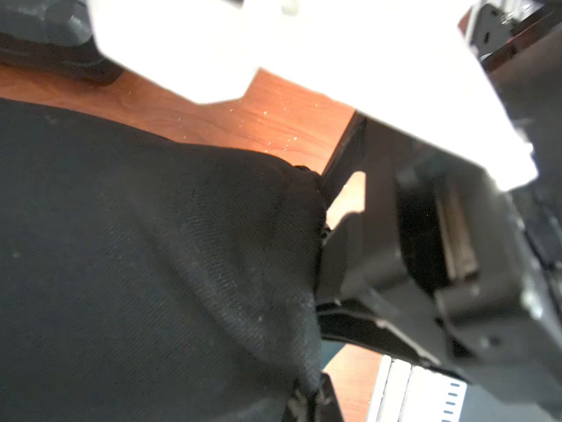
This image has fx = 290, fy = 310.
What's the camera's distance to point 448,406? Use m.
0.35
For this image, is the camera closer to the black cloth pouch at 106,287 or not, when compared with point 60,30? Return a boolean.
true
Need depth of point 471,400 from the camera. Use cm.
36
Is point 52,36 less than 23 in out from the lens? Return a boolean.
true
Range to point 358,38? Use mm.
45
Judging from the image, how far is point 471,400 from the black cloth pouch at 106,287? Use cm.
45
